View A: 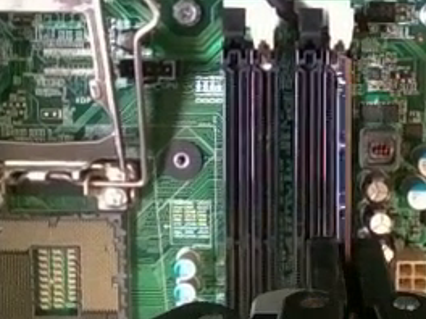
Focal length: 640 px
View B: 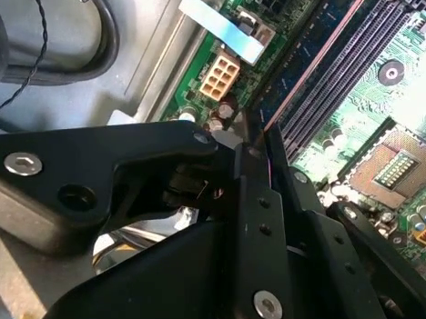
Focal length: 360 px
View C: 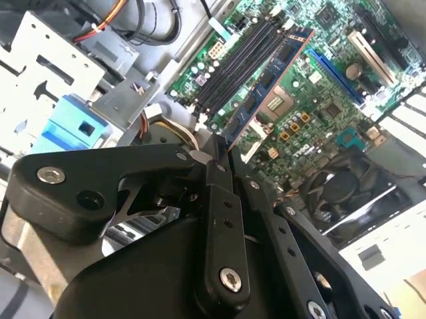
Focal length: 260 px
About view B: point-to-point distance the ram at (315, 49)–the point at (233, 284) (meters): 0.10
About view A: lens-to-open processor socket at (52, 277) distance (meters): 0.20
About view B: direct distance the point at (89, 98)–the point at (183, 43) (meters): 0.06
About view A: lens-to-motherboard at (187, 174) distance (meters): 0.19
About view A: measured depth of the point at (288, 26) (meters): 0.17
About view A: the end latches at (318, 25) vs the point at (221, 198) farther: point at (221, 198)
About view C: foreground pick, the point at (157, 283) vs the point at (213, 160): point at (157, 283)
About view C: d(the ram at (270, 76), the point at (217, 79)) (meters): 0.20
